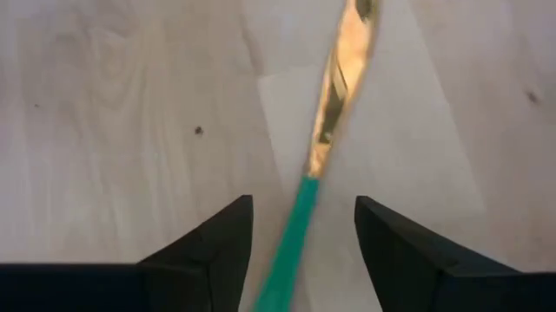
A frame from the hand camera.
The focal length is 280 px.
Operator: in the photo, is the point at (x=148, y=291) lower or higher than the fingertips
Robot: Lower
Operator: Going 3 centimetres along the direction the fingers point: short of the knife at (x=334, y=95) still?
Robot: Yes
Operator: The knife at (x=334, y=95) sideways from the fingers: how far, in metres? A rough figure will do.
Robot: Right by 0.02 metres
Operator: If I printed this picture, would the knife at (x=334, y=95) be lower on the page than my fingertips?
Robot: No
